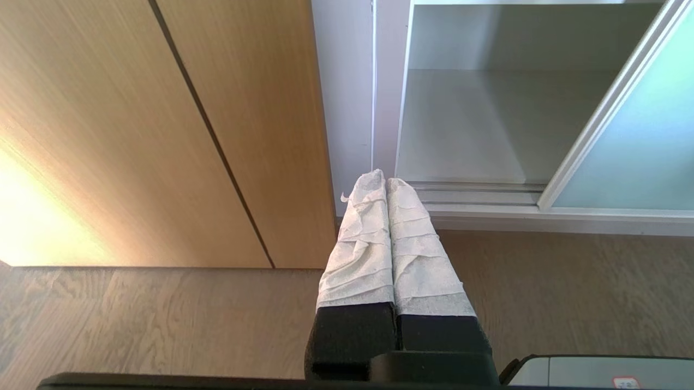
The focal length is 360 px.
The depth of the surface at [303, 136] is 519 mm.
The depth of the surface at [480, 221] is 891 mm.
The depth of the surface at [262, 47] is 412 mm.
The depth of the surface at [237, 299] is 836 mm.
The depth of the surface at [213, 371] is 743 mm.
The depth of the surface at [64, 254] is 840 mm.
